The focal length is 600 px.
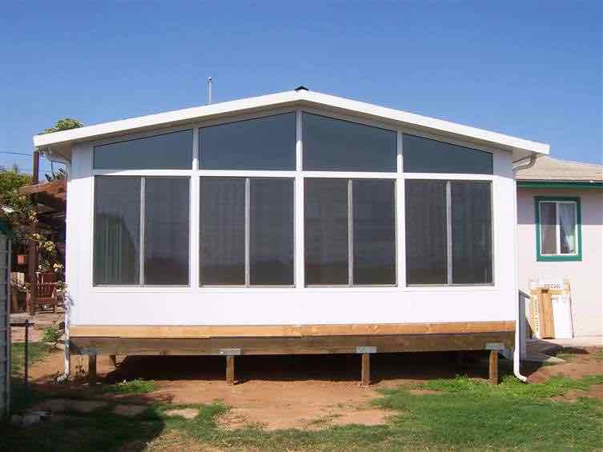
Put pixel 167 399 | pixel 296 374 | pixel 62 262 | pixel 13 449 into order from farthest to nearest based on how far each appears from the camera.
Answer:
pixel 62 262 → pixel 296 374 → pixel 167 399 → pixel 13 449

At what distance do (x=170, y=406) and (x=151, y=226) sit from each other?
2.30 metres

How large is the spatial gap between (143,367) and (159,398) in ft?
6.18

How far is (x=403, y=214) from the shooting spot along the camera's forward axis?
26.8 ft

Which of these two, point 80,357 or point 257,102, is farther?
point 80,357

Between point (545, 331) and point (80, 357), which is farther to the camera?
point (545, 331)

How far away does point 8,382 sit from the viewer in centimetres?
596

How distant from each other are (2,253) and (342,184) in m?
4.17

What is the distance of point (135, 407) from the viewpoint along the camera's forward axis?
264 inches

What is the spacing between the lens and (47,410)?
6383 mm

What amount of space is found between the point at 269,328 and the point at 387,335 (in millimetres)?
1581

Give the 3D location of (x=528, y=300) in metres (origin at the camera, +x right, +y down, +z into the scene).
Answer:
(4.33, 1.42, 11.51)

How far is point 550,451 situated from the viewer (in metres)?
5.34

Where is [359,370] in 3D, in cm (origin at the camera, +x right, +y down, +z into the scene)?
(87, 218, 907)

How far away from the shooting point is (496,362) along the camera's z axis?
27.2ft

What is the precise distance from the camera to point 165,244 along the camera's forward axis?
785 centimetres

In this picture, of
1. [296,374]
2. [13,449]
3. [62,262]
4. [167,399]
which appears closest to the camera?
[13,449]

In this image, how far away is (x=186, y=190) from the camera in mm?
7895

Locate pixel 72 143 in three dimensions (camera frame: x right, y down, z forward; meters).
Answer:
(-2.95, -1.06, 7.79)

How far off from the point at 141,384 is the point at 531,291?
7.43 metres

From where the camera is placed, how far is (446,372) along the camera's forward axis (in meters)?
8.95

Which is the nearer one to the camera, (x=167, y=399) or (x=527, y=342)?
(x=167, y=399)

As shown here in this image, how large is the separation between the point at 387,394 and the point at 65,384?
4.18 meters
